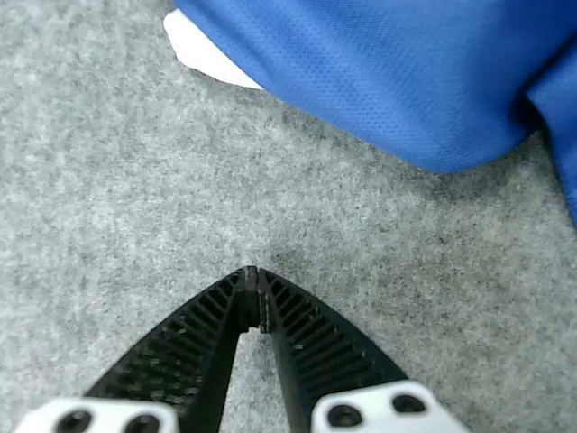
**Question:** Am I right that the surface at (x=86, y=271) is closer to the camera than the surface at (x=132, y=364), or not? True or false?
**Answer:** False

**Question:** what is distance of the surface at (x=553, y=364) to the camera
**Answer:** 123 mm

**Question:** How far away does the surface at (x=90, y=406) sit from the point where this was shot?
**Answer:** 73 mm

